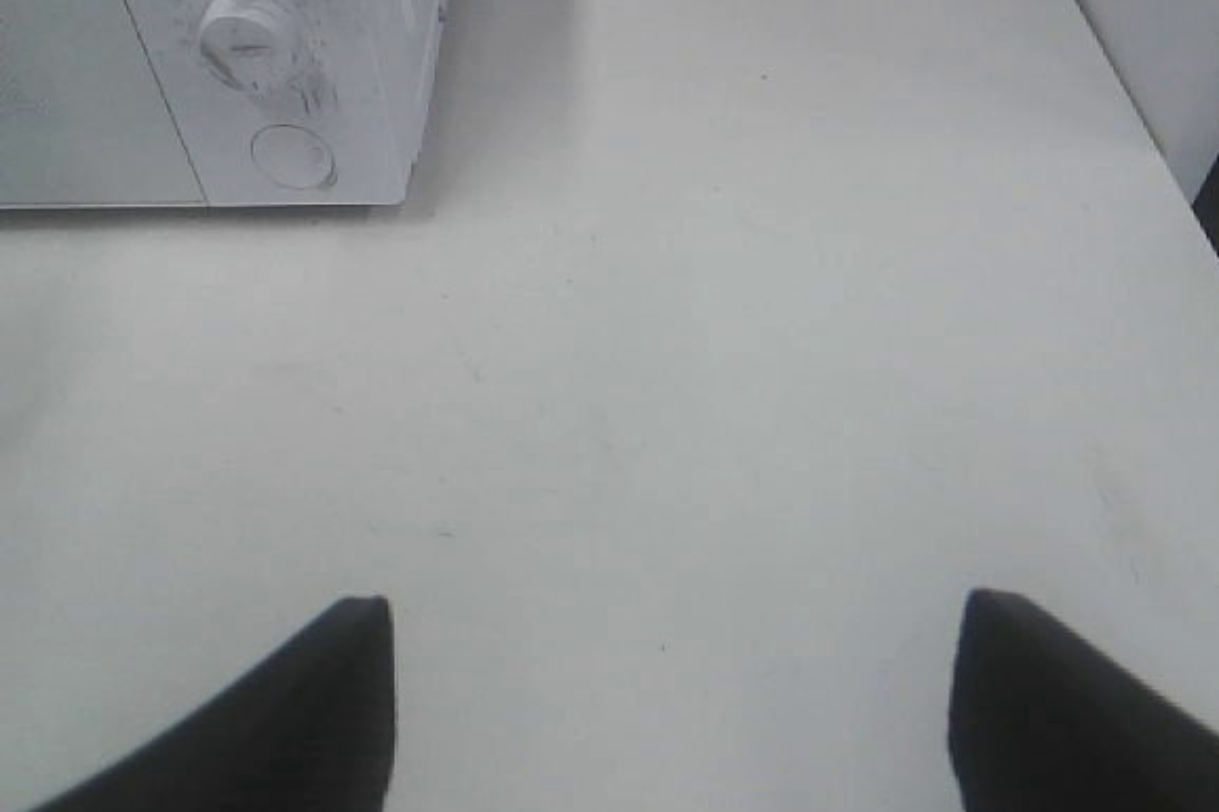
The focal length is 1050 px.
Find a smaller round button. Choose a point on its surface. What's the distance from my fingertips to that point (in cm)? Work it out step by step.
Where the fingertips would meet: pixel (675, 669), depth ≈ 12.0 cm
Smaller round button: pixel (292, 157), depth ≈ 48.3 cm
Ahead = object depth - fingertip depth = 48.3 - 12.0 = 36.3 cm
Right of the fingertips ≈ -17.4 cm
Down from the fingertips ≈ -14.0 cm
Straight-line distance = sqrt(ahead^2 + right^2 + down^2) = sqrt(36.3^2 + (-17.4)^2 + (-14.0)^2) = 42.6 cm
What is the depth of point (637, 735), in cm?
36.0
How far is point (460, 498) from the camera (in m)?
0.420
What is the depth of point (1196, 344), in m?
0.486
